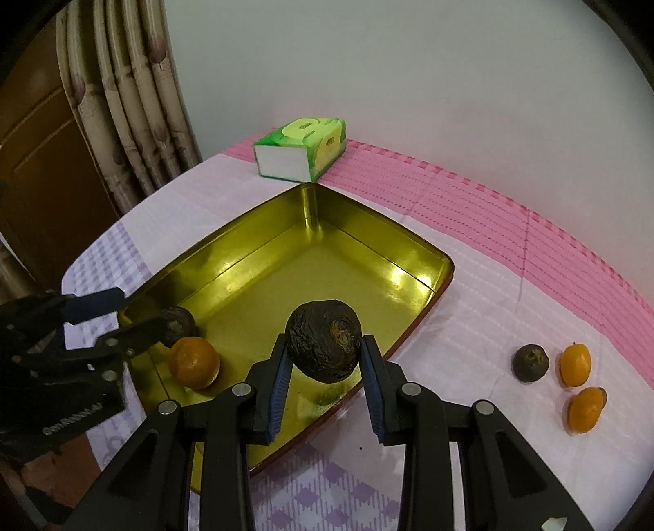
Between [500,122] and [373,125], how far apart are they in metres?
0.223

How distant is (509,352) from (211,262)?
0.940ft

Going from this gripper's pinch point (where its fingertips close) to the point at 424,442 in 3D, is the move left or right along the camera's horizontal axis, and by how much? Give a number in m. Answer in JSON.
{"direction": "right", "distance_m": 0.025}

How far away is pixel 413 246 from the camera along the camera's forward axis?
0.201 meters

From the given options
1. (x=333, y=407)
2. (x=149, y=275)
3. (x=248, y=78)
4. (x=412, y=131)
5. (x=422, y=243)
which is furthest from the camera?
(x=248, y=78)

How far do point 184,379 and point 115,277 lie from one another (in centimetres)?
22.4

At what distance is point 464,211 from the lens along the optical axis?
0.937 feet

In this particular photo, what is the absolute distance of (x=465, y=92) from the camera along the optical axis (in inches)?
9.53

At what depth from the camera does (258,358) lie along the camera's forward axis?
7.35 inches

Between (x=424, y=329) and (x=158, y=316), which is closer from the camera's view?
(x=158, y=316)

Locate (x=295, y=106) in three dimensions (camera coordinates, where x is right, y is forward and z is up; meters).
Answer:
(-0.065, 0.453, 0.372)

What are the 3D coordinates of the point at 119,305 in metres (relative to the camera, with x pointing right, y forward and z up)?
(-0.161, 0.147, -0.022)

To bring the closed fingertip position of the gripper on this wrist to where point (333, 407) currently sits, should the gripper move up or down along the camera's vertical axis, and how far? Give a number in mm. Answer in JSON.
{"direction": "down", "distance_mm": 31}

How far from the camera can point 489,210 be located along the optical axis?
28.6 cm

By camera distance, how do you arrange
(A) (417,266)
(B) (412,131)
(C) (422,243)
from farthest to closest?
(B) (412,131) > (A) (417,266) > (C) (422,243)

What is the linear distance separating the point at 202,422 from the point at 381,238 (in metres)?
0.205

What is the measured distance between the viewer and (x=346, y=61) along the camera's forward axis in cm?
31.5

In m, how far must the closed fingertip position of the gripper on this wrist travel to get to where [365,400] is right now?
0.067

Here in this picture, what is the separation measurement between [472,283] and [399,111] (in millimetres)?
300

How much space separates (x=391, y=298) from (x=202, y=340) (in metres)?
0.159

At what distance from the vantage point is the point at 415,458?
49 mm

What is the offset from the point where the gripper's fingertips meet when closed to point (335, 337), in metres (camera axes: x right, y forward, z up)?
(0.003, -0.026, 0.012)

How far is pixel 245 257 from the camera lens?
25.4 cm

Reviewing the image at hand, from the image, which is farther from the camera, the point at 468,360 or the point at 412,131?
the point at 412,131

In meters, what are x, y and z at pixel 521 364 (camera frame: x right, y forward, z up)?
(0.159, 0.150, -0.070)

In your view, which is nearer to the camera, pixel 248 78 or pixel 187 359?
pixel 187 359

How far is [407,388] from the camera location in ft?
0.252
